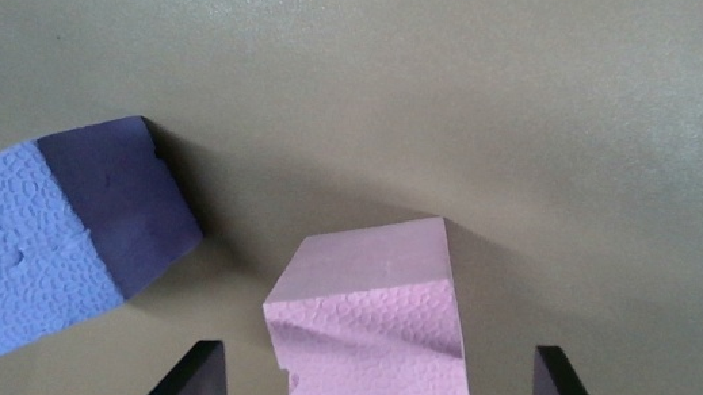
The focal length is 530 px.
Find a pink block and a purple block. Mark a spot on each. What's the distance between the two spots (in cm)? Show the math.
Pink block: pixel (375, 345), depth ≈ 16.5 cm
Purple block: pixel (72, 244), depth ≈ 16.4 cm
Gap in the image plane ≈ 10.1 cm
Depth gap = 16.5 - 16.4 = 0.1 cm
Distance = √(gap in the image plane² + depth gap²) = √(10.1² + 0.1²) = 10.1 cm
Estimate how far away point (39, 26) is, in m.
0.21
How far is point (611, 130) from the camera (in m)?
0.21
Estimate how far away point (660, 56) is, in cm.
20.2
